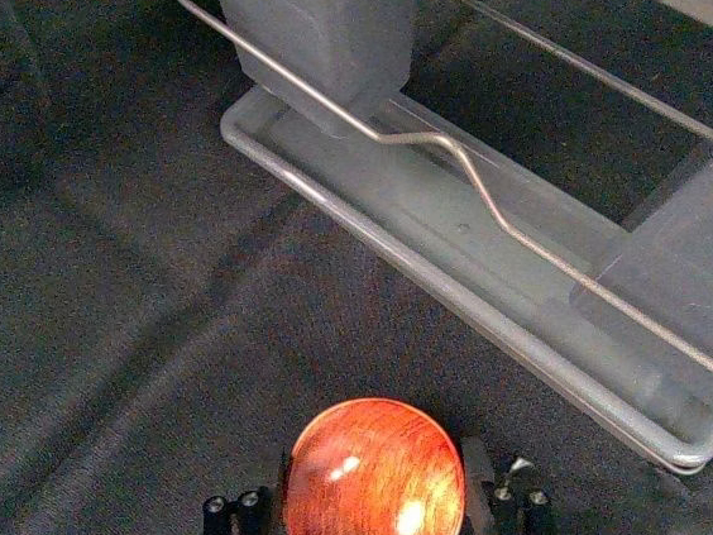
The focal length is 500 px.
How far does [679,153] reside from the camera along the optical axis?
9.79 inches

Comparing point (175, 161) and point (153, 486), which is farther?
point (175, 161)

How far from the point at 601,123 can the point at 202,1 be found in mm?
225

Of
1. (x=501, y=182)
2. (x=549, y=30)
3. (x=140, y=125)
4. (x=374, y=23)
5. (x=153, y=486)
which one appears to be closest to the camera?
(x=374, y=23)

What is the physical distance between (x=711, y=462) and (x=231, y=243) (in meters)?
0.211

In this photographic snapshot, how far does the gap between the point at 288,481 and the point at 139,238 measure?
0.131 m

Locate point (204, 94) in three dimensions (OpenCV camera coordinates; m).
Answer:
(-0.080, -0.091, 0.260)

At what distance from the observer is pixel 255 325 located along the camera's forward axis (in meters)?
0.214

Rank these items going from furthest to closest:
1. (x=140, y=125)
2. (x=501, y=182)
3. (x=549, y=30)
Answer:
(x=549, y=30) > (x=140, y=125) > (x=501, y=182)

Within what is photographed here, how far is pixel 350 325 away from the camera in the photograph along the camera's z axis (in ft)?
0.701

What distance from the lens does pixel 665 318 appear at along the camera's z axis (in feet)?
0.448

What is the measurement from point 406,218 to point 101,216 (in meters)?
0.145

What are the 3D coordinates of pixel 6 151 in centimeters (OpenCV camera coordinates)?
(-17.9, -6.0, 24.7)

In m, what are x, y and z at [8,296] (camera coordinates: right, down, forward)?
(-0.158, 0.013, 0.219)

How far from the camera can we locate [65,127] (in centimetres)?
25.3

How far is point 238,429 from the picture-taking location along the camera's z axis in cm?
19.9

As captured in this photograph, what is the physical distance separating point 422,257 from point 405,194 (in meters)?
0.034

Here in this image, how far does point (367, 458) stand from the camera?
0.173 m

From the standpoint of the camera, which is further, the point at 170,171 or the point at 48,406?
the point at 170,171

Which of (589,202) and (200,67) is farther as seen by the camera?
(200,67)

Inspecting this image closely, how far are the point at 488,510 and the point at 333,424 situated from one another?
6.2 cm

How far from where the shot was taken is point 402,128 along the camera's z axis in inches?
9.24

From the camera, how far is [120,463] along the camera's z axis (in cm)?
19.4
